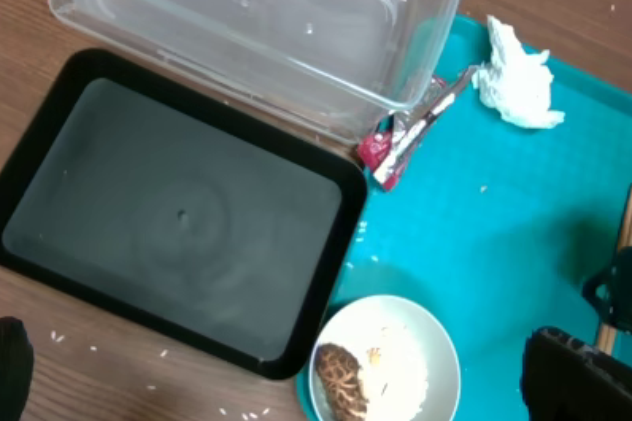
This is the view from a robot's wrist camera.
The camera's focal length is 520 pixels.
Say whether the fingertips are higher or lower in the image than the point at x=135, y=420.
Higher.
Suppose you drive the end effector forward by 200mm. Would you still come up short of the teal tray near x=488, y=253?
Yes.
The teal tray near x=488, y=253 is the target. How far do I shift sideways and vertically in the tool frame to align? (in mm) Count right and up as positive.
[+194, -210]
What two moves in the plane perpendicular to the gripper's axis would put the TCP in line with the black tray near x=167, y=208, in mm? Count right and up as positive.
[-93, -150]
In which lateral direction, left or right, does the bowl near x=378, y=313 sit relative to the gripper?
right
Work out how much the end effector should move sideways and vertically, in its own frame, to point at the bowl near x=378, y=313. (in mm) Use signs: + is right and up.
[+84, -232]
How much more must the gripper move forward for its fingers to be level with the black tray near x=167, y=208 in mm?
300
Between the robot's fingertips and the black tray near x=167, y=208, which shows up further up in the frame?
The black tray near x=167, y=208.
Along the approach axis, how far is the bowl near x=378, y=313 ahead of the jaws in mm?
266
